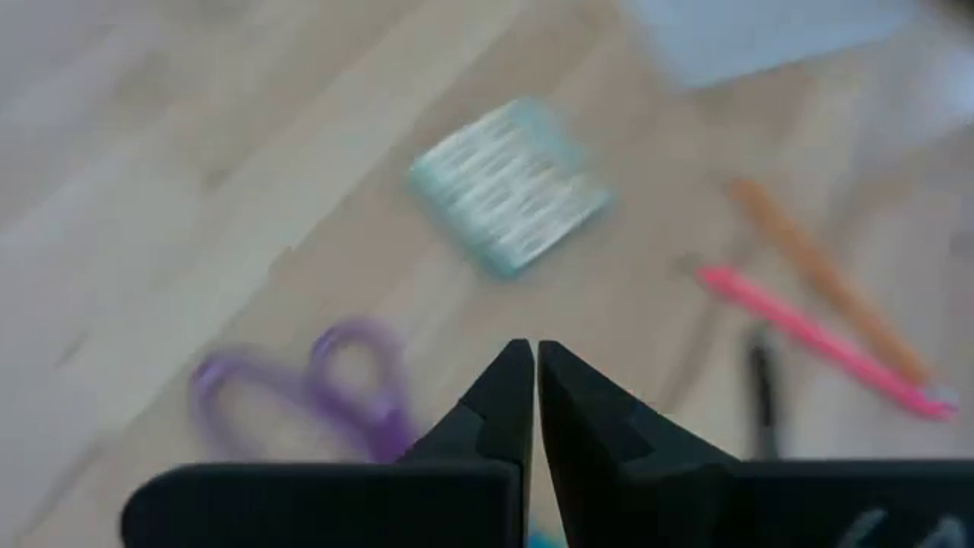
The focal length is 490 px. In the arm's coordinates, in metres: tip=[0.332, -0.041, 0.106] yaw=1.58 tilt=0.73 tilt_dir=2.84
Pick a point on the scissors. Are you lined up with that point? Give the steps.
Scissors: at (373, 423)
Going straight down, the gripper lands at: (442, 409)
Error right in the image ≈ -0.030 m
Error up in the image ≈ -0.007 m
Image right, in the arm's axes = (cos(yaw), sin(yaw)) = (cos(1.58), sin(1.58)) = (-0.009, 1.000)
Image up, in the arm's axes = (-sin(yaw), cos(yaw)) = (-1.000, -0.009)
Move = error right · image right + error up · image up = -0.030 · (-0.009, 1.000) + (-0.007) · (-1.000, -0.009) = (0.007, -0.030) m
Goal = tip + move = (0.332, -0.041) + (0.007, -0.030) = (0.339, -0.071) m
Distance to move = √(0.007² + (-0.030)²) = 0.031 m
Lined up (within 0.02 m)? 0.031 ≥ 0.02, so no
